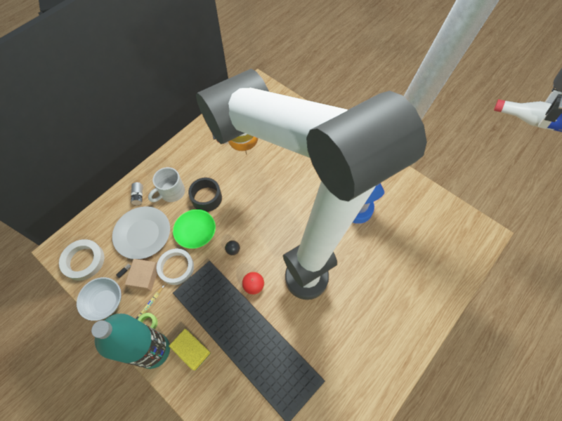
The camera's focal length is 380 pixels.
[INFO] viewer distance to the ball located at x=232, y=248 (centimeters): 104.8
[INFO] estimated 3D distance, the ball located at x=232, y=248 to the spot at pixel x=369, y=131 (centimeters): 72.0
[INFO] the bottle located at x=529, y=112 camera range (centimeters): 95.4
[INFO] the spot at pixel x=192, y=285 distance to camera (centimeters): 102.7
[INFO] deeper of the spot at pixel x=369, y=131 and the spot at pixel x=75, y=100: spot at pixel x=75, y=100
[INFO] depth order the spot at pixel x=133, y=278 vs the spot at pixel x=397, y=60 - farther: spot at pixel x=397, y=60
